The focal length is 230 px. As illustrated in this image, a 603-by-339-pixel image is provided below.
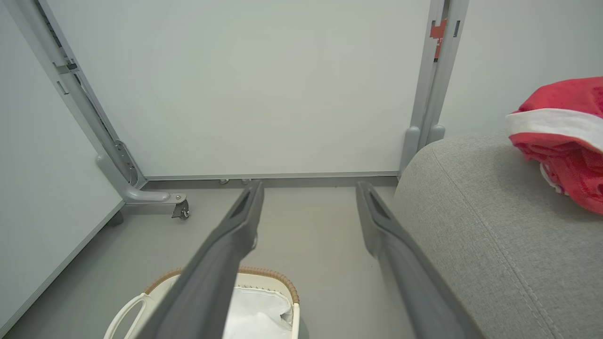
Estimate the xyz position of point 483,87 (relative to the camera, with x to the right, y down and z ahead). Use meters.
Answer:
(0.503, -0.275, 0.628)

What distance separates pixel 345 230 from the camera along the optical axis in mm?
734

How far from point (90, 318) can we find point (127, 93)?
0.679 meters

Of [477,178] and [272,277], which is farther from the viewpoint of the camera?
[272,277]

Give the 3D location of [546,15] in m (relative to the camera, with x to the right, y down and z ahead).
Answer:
(0.583, -0.410, 0.507)

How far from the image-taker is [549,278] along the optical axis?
202mm

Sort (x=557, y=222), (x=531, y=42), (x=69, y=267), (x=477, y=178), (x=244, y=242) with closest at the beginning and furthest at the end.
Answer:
(x=244, y=242) → (x=557, y=222) → (x=477, y=178) → (x=531, y=42) → (x=69, y=267)

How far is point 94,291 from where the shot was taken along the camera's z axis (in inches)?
25.49

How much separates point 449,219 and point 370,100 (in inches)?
18.41

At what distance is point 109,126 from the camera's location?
2.684 ft

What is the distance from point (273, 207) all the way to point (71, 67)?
785 mm

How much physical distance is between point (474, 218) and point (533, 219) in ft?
0.188

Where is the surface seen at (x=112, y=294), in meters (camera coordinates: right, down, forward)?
(-0.542, 0.309, 0.632)

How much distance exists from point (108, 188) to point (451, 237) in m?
0.990

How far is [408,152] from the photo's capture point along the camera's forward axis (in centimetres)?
75.3

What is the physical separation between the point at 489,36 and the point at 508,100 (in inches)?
7.66

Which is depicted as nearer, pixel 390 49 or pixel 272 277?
pixel 272 277

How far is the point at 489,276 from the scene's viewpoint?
24.0 cm

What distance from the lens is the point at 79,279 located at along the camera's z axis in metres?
0.681

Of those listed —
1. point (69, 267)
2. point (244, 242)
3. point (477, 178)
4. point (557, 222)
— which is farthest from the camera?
point (69, 267)

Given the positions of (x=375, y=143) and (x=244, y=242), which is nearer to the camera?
(x=244, y=242)

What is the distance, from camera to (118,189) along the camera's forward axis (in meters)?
0.806

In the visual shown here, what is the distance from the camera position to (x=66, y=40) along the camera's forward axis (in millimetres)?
651
